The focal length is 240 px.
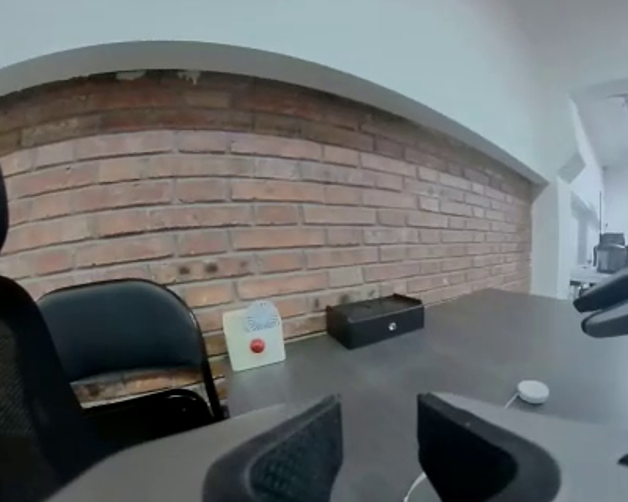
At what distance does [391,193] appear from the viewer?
0.740 metres

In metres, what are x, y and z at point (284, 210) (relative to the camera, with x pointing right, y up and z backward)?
(-0.074, 0.101, -0.617)

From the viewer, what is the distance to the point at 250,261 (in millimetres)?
583

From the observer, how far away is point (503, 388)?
0.867 ft

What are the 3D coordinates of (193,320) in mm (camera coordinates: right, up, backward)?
(-269, -145, -505)

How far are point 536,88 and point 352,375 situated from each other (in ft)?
7.057

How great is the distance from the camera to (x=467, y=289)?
2.944 feet

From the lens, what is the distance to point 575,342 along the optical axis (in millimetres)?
311

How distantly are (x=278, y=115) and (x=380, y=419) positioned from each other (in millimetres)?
708

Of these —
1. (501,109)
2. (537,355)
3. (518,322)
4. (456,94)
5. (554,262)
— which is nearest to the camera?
(537,355)

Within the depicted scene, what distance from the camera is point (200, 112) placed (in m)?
0.539

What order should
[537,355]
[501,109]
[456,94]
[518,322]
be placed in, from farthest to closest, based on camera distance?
[501,109] → [456,94] → [518,322] → [537,355]

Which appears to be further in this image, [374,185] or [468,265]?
[468,265]

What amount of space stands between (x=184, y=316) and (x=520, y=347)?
75.6 cm

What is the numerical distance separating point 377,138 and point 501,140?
0.633 metres

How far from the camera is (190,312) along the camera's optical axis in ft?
1.661

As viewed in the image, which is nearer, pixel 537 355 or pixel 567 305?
pixel 537 355

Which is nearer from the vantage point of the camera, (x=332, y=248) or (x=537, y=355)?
(x=537, y=355)

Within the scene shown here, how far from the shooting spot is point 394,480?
0.169 metres

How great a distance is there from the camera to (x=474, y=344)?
0.438m

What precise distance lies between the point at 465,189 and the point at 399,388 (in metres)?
0.921

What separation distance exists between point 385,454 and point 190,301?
495 mm

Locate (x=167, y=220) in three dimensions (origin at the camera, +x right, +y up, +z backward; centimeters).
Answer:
(-32.7, 7.2, -51.7)
